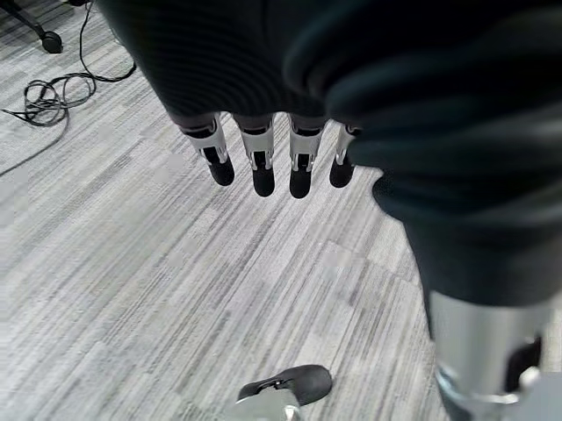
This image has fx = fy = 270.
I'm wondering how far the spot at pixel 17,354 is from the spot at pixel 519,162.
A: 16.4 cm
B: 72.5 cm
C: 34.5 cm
B
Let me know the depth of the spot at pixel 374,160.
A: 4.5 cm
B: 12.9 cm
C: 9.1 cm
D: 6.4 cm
D
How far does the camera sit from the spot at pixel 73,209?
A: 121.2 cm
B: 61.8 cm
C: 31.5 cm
B
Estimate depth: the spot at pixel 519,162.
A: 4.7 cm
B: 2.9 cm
A
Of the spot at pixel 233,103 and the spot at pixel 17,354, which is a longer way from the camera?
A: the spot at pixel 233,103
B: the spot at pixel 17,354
B
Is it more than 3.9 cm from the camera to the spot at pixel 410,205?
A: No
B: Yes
B
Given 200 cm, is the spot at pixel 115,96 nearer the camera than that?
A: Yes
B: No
A
